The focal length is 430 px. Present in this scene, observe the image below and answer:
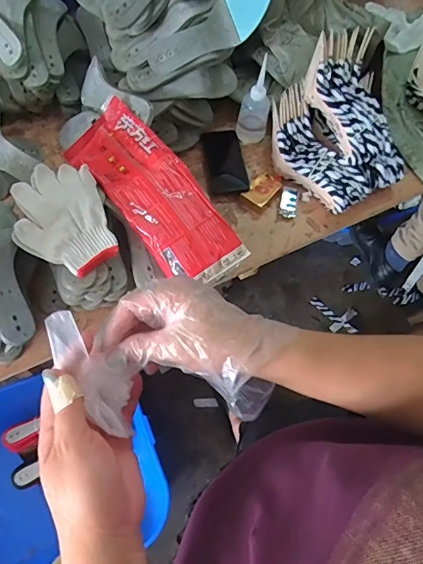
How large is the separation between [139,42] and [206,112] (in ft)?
0.599

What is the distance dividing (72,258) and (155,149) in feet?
0.793

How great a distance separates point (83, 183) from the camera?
2.281ft

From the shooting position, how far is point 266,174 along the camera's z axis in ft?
2.934

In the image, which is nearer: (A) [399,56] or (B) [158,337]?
(B) [158,337]

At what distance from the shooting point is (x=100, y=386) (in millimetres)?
344

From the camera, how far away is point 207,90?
83.0cm

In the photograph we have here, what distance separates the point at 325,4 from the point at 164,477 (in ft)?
3.845

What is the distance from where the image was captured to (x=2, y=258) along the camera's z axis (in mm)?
658

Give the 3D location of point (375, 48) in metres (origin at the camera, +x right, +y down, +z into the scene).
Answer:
(0.357, -0.509, 0.940)

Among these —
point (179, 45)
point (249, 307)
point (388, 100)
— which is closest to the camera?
point (179, 45)

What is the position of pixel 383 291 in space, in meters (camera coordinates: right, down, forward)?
(0.634, 0.036, 1.591)

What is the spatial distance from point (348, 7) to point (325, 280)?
93.9 centimetres

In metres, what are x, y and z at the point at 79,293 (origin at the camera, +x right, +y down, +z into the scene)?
(-0.202, 0.018, 0.659)

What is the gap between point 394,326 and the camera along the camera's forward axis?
156.4cm

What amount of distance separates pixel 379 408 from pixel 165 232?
1.455ft

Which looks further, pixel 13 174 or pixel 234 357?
pixel 13 174

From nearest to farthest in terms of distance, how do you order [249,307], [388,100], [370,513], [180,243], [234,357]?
[370,513] → [234,357] → [180,243] → [388,100] → [249,307]

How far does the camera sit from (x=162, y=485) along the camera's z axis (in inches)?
43.98

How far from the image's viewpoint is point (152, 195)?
0.712m

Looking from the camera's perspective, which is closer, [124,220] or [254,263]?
[124,220]

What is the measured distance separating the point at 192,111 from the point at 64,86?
0.910 ft

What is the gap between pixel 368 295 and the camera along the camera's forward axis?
157.9 cm
